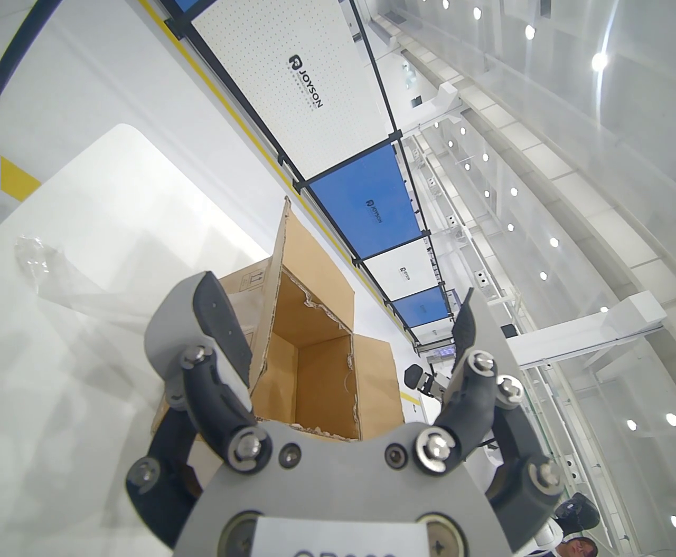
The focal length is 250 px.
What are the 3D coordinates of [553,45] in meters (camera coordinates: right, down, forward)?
(3.685, -4.127, 3.905)

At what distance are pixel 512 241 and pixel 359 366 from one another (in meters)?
7.639

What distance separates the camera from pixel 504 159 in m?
5.957

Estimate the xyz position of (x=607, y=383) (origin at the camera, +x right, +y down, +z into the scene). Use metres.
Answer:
(6.074, 2.412, 5.313)

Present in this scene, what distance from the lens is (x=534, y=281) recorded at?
6257mm

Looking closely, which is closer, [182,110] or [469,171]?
[182,110]

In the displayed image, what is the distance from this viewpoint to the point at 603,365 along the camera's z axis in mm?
5348

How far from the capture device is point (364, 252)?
142.90 inches

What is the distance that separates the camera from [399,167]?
8.629 ft

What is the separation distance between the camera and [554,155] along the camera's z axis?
16.366 feet

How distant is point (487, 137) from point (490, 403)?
26.288ft

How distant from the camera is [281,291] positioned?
1.576ft

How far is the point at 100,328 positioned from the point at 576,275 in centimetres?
699.0

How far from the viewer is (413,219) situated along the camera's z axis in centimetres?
321.1

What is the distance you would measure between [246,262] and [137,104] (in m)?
1.375

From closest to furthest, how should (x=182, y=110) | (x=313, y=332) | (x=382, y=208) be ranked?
(x=313, y=332) < (x=182, y=110) < (x=382, y=208)

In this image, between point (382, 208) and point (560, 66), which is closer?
point (382, 208)

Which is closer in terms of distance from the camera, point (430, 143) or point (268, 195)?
point (268, 195)

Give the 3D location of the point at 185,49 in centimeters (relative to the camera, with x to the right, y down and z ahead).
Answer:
(-118.4, -172.1, 175.1)

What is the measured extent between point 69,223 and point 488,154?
8012 mm

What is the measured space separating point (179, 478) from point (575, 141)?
6.718 meters

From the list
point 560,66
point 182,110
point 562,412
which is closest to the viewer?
point 182,110

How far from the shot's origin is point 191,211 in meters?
0.495
